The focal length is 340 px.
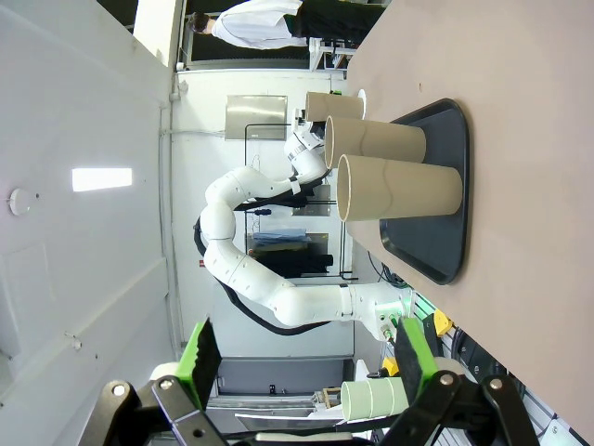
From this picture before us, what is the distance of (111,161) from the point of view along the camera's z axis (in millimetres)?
2651

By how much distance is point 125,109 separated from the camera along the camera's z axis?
9.354 ft

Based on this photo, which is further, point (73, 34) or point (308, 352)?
point (308, 352)

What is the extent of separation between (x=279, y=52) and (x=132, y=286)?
3.474 meters

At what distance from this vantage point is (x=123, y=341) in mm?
2726

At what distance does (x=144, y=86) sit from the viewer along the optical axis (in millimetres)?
3223

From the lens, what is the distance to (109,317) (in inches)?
98.65

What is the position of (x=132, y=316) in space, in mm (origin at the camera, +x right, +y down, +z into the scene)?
(-1666, 823, 2959)

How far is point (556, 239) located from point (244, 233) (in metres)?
4.133

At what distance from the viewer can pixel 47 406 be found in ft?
4.866

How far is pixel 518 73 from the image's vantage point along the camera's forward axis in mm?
269

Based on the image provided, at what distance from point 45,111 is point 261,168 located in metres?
2.805

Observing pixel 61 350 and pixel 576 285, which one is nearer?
pixel 576 285

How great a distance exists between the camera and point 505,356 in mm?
306

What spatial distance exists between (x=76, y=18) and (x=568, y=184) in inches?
115.30

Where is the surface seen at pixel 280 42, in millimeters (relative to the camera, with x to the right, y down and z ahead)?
(-167, -1502, 2374)

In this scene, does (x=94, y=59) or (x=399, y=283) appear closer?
(x=399, y=283)

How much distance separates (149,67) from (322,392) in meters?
4.129

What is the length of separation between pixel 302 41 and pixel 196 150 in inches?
89.05

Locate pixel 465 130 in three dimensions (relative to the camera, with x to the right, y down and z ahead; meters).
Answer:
(0.207, -0.129, 0.379)

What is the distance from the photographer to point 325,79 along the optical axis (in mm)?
4128

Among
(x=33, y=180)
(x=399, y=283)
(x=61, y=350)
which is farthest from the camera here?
(x=61, y=350)

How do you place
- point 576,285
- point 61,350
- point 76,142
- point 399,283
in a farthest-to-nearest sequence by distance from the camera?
point 76,142
point 61,350
point 399,283
point 576,285
